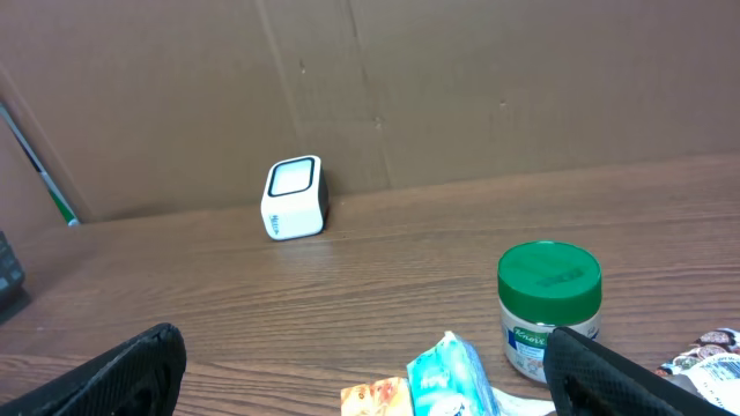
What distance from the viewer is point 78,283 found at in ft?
1.968

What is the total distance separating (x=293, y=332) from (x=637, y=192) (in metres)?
0.434

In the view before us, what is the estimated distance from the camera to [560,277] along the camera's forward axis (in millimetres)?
241

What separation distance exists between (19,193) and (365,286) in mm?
960

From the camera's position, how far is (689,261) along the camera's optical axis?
33.3 cm

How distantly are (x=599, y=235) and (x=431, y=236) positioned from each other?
18.3 centimetres

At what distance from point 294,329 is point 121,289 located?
0.331 m

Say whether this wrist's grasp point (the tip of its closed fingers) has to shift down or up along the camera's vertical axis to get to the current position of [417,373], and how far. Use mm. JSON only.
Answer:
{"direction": "down", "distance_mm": 82}

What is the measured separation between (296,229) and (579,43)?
0.455 meters

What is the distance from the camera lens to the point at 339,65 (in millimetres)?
574

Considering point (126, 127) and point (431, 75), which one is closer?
point (431, 75)

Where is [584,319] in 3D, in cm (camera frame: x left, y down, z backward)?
(-13.5, 7.0, -23.1)

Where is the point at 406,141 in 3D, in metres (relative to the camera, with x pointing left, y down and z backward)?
(-0.063, -0.103, -0.601)

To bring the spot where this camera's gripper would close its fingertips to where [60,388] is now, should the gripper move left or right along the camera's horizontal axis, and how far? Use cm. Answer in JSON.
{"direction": "left", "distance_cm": 5.0}

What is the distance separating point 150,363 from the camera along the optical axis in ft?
0.266

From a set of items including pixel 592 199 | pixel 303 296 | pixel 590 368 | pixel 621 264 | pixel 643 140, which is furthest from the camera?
pixel 643 140

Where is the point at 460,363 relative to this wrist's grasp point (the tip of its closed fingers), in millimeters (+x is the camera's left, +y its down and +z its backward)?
(-62, 69, -151)

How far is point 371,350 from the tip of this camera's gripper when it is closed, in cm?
25.4

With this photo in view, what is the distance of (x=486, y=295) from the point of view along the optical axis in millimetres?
358

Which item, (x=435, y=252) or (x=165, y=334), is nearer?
(x=165, y=334)

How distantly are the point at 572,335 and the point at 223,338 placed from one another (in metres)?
0.384

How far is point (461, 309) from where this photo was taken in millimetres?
350

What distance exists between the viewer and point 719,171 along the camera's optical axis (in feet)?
1.475

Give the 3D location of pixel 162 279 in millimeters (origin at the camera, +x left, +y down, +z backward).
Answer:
(299, 107, -546)

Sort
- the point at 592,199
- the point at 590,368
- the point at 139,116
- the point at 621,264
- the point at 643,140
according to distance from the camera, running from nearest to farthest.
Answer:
the point at 590,368 → the point at 621,264 → the point at 592,199 → the point at 643,140 → the point at 139,116

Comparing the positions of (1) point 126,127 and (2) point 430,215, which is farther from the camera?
(1) point 126,127

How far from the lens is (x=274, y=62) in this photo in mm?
600
